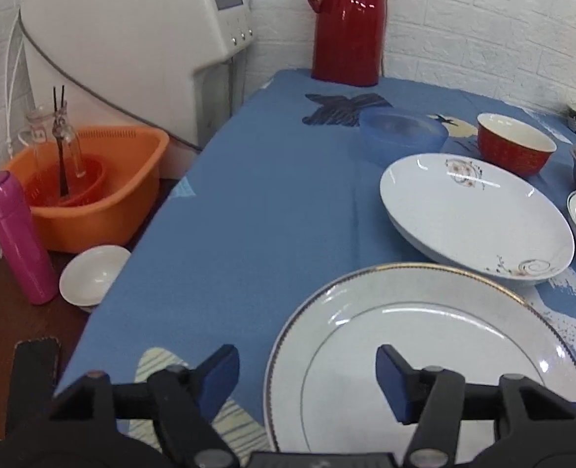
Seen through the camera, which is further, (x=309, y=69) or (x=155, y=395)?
(x=309, y=69)

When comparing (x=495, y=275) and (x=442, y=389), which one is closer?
(x=442, y=389)

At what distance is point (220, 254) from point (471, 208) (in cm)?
23.3

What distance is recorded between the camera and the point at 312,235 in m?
0.288

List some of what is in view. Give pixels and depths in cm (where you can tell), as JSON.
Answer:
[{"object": "small white bowl", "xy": [93, 276], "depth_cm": 46.2}, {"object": "white machine", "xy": [140, 49], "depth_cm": 54.9}, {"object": "orange basin", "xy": [100, 192]}, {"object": "phone", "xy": [34, 369], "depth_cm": 35.3}, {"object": "gold-rimmed white plate", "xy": [435, 330], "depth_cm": 19.0}, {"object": "red thermos", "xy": [346, 15], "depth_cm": 58.7}]

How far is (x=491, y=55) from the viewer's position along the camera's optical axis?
0.662 meters

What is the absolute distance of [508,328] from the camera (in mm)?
188

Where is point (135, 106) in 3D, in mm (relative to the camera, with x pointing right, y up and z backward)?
(-291, 242, -622)

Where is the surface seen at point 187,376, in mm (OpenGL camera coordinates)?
(-31, -42, -101)

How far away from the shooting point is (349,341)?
18.1 centimetres

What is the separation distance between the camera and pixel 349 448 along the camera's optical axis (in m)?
0.150

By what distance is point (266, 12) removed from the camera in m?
0.697

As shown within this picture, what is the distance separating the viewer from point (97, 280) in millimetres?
461

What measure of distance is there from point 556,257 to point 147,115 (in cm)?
66.7

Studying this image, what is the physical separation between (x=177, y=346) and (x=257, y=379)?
53mm

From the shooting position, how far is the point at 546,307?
0.227 metres

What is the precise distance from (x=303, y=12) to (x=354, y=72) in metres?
0.199

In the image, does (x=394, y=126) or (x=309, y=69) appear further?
(x=309, y=69)
